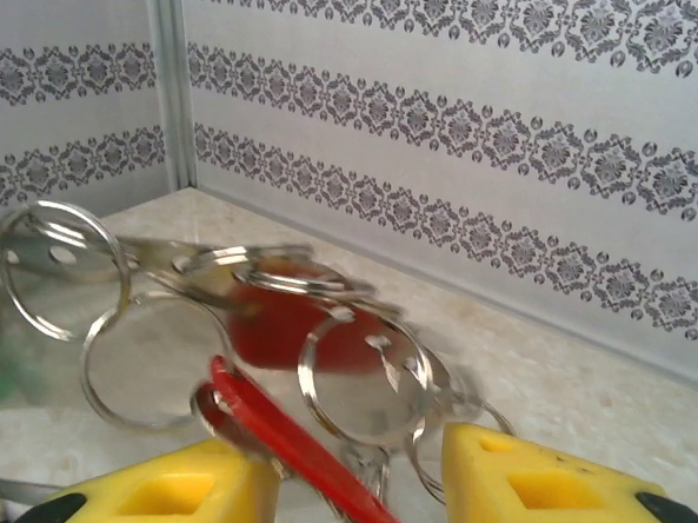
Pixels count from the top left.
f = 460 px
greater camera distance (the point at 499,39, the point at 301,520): the point at 499,39
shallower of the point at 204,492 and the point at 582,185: the point at 204,492
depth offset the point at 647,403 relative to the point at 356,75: -15.9 cm
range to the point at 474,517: 7.0 cm
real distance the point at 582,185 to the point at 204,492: 56.0 cm
